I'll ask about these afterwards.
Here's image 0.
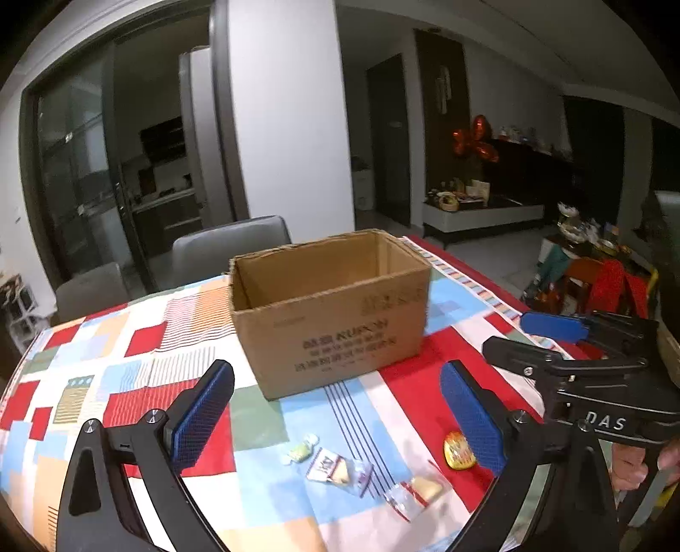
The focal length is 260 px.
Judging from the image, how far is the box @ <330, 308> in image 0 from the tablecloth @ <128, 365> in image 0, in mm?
437
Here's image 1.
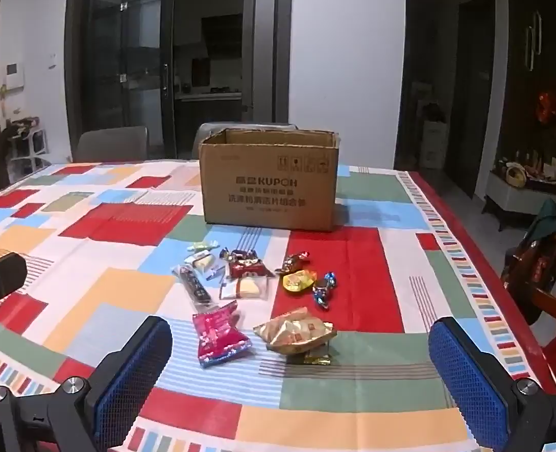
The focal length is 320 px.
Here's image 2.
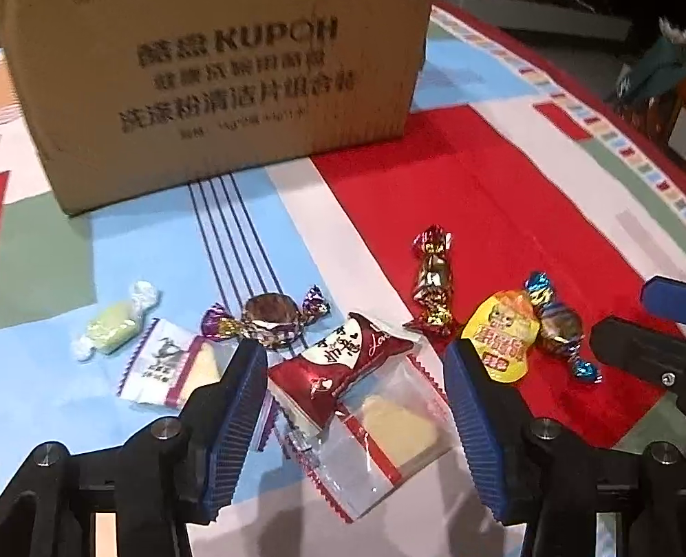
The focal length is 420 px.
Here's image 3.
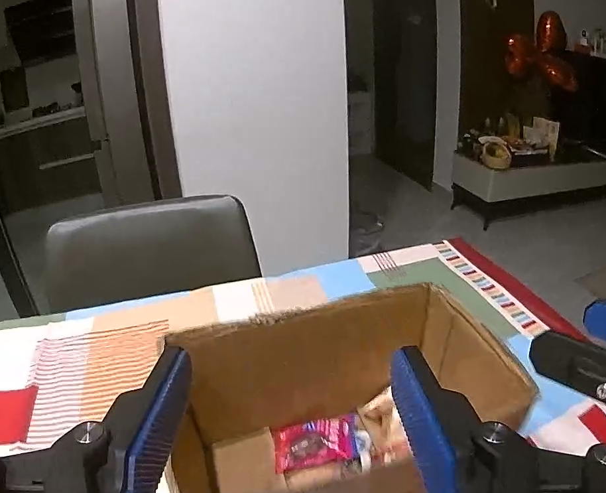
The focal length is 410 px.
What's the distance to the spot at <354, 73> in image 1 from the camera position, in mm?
1463
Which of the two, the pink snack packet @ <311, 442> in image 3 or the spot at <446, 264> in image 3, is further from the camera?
spot at <446, 264> in image 3
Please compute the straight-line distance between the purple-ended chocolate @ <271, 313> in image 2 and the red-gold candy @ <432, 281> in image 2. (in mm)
74
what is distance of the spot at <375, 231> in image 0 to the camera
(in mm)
407
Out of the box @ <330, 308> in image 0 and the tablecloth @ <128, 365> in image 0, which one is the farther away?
tablecloth
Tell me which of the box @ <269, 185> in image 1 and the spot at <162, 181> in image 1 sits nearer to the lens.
box @ <269, 185> in image 1
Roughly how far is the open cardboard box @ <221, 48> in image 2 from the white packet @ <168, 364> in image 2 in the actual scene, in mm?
148
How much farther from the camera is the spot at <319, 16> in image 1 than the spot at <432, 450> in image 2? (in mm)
1190
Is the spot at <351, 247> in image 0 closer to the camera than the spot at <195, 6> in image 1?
Yes.
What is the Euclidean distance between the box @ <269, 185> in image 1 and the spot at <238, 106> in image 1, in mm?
3319
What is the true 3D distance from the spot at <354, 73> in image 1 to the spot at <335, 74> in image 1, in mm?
96
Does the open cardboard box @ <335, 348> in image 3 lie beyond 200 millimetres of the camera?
Yes.
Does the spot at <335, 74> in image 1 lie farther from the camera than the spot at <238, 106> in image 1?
No.
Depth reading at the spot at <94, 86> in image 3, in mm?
1283
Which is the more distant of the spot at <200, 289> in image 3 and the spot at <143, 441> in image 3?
spot at <200, 289> in image 3
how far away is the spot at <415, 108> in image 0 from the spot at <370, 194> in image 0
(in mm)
1550
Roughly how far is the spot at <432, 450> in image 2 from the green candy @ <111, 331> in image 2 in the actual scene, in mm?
147
